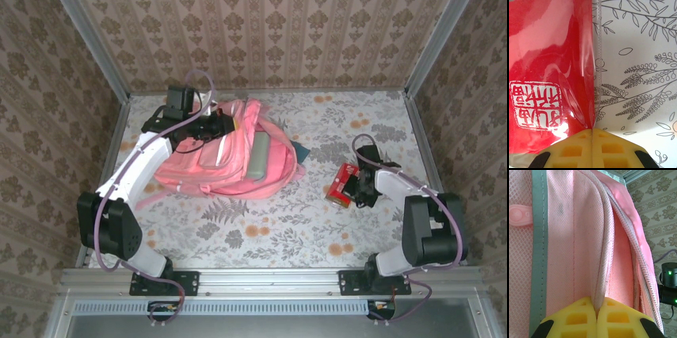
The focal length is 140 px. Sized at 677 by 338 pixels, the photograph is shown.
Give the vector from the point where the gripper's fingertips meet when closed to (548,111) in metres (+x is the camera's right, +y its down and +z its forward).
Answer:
(-0.031, -0.016, 0.005)

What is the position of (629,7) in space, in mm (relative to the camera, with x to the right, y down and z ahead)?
(19, -41, 72)

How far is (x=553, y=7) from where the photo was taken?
0.247 ft

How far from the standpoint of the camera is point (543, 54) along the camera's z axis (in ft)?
0.277

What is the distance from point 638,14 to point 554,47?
0.051 m

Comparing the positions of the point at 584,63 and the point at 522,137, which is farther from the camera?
the point at 522,137

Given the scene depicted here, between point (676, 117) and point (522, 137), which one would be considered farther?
point (522, 137)

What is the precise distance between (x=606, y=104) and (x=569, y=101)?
2.5 centimetres

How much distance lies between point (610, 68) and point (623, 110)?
0.030 metres

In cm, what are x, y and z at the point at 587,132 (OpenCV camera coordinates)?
(-0.4, 3.0, 8.4)

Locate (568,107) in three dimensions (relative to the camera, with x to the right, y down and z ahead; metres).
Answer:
(-0.017, 0.016, 0.095)

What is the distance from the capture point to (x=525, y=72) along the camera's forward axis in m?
0.090

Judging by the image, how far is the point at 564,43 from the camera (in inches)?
3.20

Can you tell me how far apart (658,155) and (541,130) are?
0.089 meters

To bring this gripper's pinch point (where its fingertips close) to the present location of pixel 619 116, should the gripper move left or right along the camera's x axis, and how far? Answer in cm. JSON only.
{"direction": "right", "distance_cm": 1.8}

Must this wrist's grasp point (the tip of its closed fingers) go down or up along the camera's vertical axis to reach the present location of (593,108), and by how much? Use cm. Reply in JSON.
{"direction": "up", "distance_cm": 1.9}

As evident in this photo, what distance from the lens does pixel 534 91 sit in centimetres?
9.4

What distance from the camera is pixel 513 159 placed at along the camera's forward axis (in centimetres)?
12.1

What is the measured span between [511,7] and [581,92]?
6.5 cm

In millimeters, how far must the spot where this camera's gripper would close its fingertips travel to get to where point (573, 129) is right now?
16

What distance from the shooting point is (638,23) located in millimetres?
74

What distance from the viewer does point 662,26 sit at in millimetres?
73

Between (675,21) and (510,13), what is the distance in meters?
0.093

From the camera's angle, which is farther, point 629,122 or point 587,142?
point 629,122

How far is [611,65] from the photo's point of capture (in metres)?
0.083
